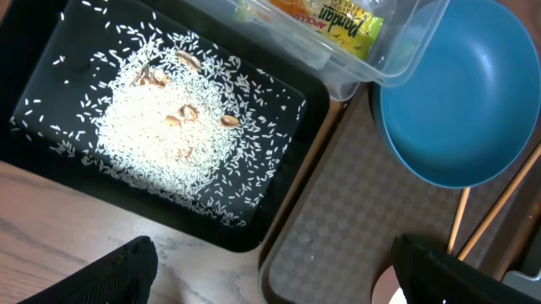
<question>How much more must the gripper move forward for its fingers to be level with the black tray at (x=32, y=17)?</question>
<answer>Around 18.7 centimetres forward.</answer>
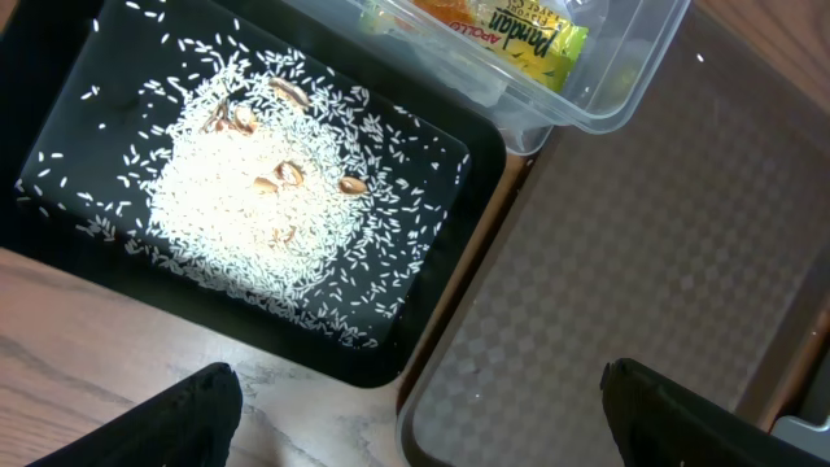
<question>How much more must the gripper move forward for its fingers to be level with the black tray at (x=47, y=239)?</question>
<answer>Around 15.4 centimetres forward.</answer>
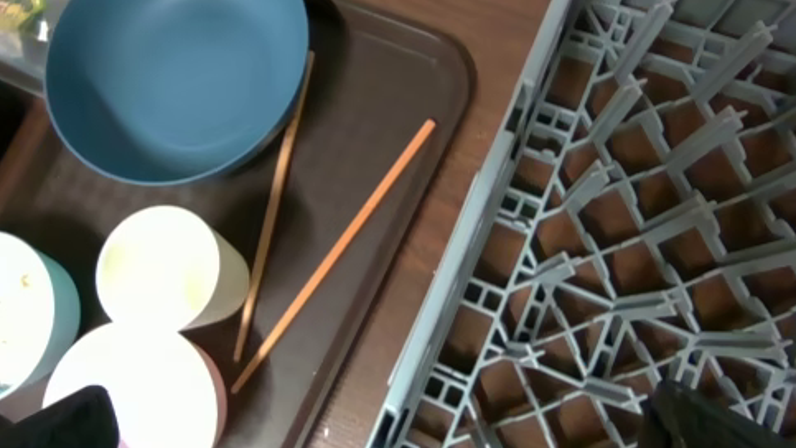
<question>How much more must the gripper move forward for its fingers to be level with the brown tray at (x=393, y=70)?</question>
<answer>Around 35.6 centimetres forward.</answer>
